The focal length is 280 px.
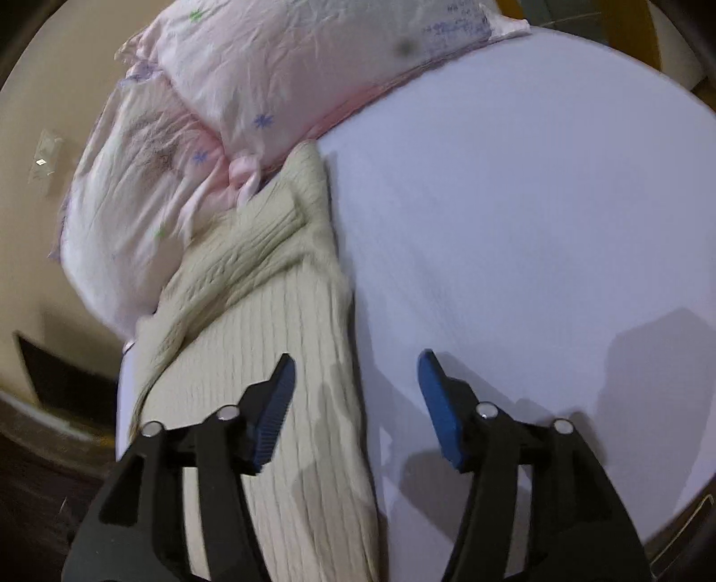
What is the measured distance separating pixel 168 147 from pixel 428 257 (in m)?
0.404

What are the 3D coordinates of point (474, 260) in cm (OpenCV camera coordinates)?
(6.1, -1.8, 13.5)

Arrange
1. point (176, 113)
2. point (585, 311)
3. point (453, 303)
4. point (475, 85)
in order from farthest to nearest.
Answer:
point (176, 113)
point (475, 85)
point (453, 303)
point (585, 311)

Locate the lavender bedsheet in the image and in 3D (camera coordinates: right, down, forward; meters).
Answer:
(515, 224), at (0.085, -0.038, 0.128)

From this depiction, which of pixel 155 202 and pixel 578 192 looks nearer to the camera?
pixel 578 192

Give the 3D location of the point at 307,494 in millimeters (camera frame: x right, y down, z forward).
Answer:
(-29, 116, 127)

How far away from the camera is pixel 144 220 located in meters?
0.333

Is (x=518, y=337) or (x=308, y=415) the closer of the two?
(x=518, y=337)

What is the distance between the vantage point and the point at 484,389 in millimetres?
105

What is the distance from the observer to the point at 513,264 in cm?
12.1

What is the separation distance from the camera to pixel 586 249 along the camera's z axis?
3.88 inches

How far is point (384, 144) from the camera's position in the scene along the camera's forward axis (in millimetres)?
230

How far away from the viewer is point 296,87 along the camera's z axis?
250 millimetres

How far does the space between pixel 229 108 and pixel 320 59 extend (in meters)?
0.127

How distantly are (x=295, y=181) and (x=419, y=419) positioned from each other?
233 millimetres

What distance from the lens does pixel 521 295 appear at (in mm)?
112

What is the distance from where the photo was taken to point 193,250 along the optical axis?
0.384 meters

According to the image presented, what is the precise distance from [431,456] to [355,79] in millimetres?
367
